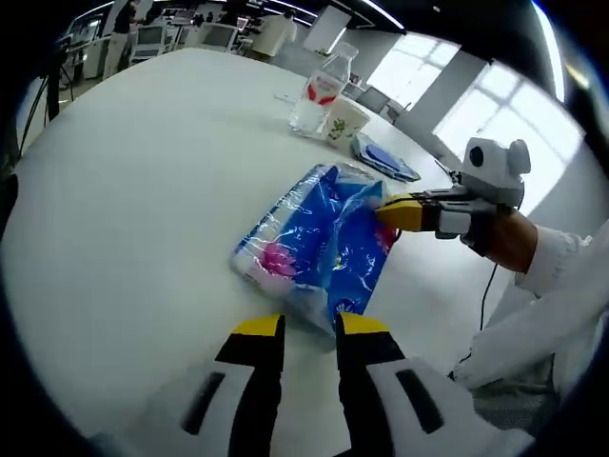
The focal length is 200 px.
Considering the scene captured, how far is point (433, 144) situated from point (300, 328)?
9.911ft

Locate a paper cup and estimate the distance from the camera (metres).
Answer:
[346, 119], 0.301 metres

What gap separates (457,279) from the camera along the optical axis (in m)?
0.294

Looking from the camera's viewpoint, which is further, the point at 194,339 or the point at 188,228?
the point at 188,228

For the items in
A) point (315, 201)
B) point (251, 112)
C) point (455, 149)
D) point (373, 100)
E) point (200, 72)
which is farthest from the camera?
point (373, 100)

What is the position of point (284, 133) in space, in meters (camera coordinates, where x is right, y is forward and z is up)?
(-0.041, 0.290, 0.145)

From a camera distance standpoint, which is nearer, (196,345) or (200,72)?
(196,345)

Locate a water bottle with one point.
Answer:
(317, 91)

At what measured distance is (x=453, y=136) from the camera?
200.4cm

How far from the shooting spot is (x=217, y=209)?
0.153 meters

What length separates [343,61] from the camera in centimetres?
22.3

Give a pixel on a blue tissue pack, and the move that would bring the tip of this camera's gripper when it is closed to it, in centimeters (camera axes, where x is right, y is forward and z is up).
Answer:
[319,248], offset (0.9, 2.1, 3.5)

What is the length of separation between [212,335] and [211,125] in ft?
0.805

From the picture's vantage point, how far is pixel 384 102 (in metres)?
2.480

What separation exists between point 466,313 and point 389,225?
0.842ft

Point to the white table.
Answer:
(142, 190)

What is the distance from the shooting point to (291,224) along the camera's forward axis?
153 millimetres

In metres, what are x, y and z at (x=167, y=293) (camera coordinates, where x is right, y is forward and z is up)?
(-0.089, 0.097, -0.042)

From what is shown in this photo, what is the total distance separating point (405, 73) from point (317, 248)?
4.285 meters

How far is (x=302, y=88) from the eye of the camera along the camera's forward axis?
0.581 meters

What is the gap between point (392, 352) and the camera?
0.070 m
